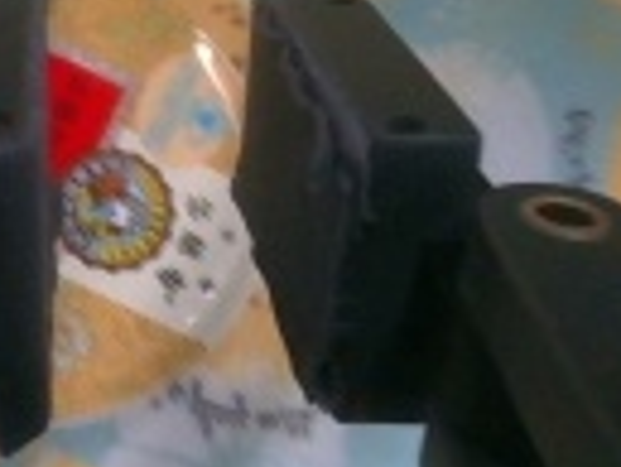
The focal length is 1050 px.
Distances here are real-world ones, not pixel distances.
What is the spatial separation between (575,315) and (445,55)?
0.450 ft

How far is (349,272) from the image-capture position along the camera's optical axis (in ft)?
0.28

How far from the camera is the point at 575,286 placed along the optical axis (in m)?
0.08

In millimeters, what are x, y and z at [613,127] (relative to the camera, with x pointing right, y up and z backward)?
(55, 20, -213)

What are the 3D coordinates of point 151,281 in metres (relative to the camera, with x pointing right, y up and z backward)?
(-0.023, -0.007, -0.152)

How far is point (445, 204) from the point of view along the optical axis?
85 millimetres

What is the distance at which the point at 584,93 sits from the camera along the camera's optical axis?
21.2cm

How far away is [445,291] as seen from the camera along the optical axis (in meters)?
0.09

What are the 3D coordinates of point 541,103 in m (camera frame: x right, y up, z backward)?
(0.042, 0.025, -0.209)

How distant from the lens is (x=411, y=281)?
86 mm

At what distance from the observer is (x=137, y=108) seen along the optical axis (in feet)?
0.51

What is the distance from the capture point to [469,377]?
84 millimetres

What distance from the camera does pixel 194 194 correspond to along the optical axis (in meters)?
0.16
